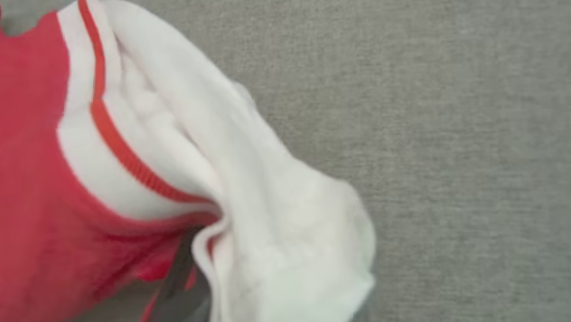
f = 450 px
What's the distance to point [298, 127] from the camera position? In metres, please.
Answer: ~0.158m.
Guess how far point [385, 84] is from the lens. In metres, please.
Answer: ~0.159m.
Please tell me the depth of point [556, 155] as seen from the camera. In metres, please.
Answer: ~0.140m.
Camera distance of point [233, 95]? In metres, please.
Answer: ~0.112m.
